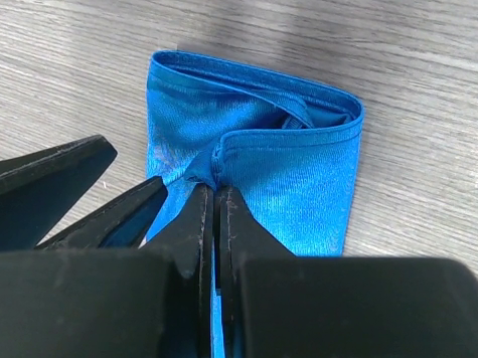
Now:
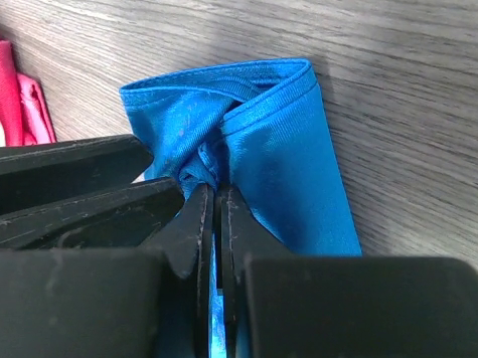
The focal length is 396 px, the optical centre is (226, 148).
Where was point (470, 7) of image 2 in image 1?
out of view
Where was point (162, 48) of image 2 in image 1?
[73, 26]
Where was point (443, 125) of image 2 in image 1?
[305, 74]
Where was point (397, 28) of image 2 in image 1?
[274, 10]
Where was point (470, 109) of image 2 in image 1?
[320, 62]
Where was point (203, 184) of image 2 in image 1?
moved
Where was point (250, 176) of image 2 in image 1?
moved
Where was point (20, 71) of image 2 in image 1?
out of view
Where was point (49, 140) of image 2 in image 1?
out of view
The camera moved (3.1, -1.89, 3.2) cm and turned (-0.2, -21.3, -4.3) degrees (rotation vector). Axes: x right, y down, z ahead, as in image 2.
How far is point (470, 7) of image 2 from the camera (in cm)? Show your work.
In image 1: out of view, so can't triangulate
Depth ≈ 8.8 cm
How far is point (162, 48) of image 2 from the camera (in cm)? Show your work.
In image 1: (73, 26)
Lens distortion: small
Without the rotation = (73, 26) rotated by (0.2, 21.3, 4.3) degrees = (236, 27)
Disparity in x = 236 − 162 = 74 px
Pixels from centre = 236 − 226 = 10 px
Depth = (focal length × move right − pixels from centre × move ahead) ÷ disparity = (396 × 3.1 − 10 × 3.2) ÷ 74 = (1227.6 − 32) ÷ 74 = 1195.6 ÷ 74 = 16.2 cm
